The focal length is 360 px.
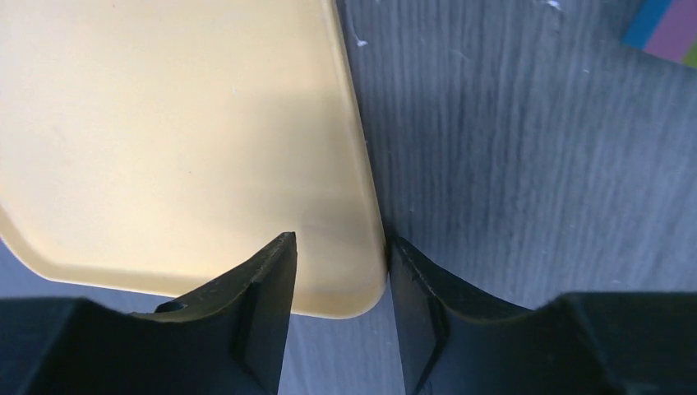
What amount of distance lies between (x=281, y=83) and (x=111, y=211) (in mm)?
135

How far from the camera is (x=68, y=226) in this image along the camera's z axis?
21.5 centimetres

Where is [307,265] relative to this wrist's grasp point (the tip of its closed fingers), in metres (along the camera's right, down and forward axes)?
(-0.017, 0.014, 0.023)

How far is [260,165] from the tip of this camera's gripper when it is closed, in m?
0.05

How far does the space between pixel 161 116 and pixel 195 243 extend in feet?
0.23

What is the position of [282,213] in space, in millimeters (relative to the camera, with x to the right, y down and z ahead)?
(-30, 6, 161)

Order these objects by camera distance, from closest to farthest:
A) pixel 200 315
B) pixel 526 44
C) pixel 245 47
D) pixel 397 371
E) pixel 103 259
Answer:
pixel 200 315 → pixel 526 44 → pixel 245 47 → pixel 397 371 → pixel 103 259

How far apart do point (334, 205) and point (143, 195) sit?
0.347ft

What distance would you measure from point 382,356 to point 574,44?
162mm

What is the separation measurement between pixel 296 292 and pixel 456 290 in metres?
0.11

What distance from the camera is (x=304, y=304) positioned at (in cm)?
18.2

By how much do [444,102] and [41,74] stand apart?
181 millimetres

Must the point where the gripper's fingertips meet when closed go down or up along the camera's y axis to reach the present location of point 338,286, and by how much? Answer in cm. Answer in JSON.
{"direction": "down", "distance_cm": 2.4}

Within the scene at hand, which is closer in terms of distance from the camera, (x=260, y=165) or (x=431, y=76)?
(x=431, y=76)

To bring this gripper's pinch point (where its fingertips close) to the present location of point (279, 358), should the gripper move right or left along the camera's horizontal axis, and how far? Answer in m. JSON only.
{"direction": "left", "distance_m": 0.020}

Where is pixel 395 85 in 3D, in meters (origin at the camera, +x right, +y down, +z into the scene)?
(0.016, -0.038, 0.120)

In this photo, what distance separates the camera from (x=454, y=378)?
0.202 ft

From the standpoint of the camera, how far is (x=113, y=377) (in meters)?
0.04

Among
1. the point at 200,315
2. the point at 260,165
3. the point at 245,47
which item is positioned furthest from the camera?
the point at 260,165

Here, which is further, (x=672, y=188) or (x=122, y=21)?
(x=122, y=21)

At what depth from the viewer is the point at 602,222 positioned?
116 mm

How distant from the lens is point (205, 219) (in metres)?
0.18

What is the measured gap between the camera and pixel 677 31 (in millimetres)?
80

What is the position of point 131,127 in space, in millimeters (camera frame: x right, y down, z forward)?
(-100, -33, 162)

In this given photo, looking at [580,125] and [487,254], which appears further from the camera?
[487,254]

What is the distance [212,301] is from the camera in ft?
0.26

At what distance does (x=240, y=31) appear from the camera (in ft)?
0.42
